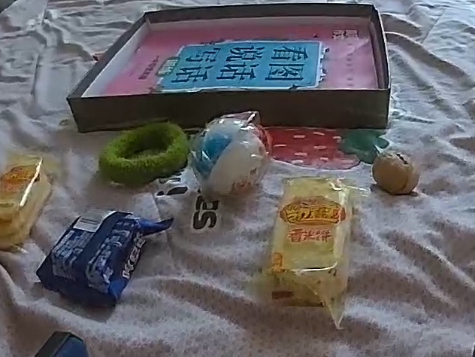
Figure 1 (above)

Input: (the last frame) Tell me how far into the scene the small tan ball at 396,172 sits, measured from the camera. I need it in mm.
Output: 302 millimeters
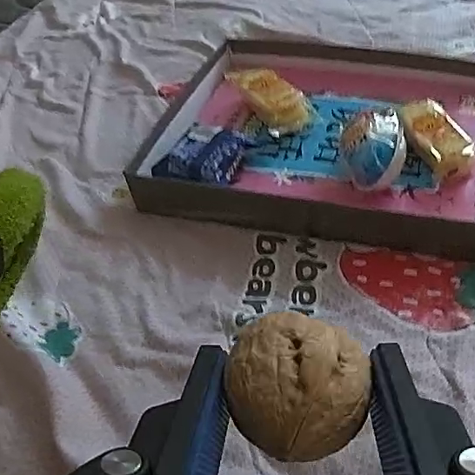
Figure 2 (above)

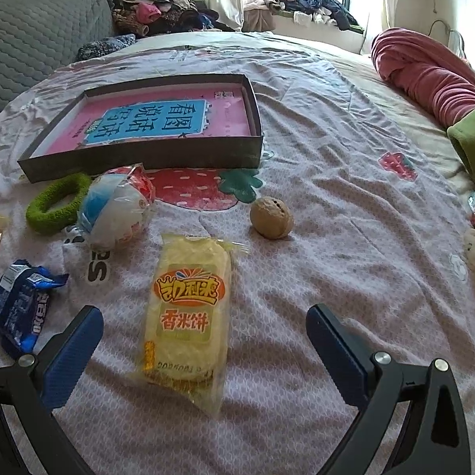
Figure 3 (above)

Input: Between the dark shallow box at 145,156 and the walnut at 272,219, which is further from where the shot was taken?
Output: the dark shallow box
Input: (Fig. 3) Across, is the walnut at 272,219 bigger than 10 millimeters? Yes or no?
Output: yes
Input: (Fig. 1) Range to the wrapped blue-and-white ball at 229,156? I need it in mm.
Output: 286 millimeters
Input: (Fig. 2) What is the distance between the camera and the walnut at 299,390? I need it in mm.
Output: 99 millimeters
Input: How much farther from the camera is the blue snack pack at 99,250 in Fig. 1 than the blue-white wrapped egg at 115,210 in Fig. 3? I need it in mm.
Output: 111 millimeters
